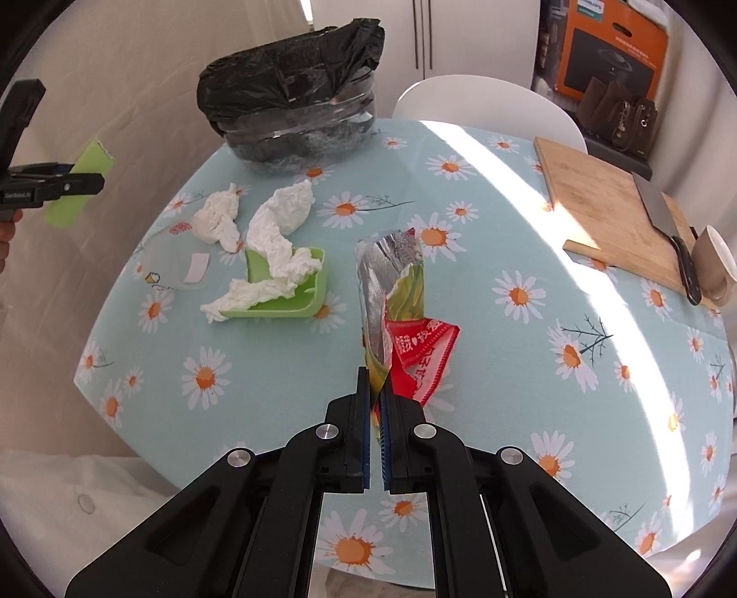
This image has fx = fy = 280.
Who's farther from the camera here, the spot at pixel <325, 231> or the spot at pixel <476, 293>? Reply in plain English.
=> The spot at pixel <325, 231> is deeper.
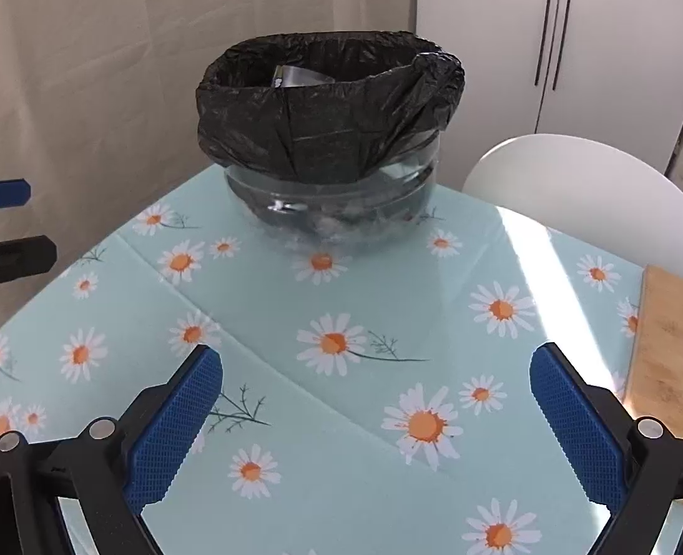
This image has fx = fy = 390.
Who's farther from the camera here, the spot at pixel <72, 396> or the spot at pixel <657, 364>? Reply in plain English.
=> The spot at pixel <72, 396> is deeper.
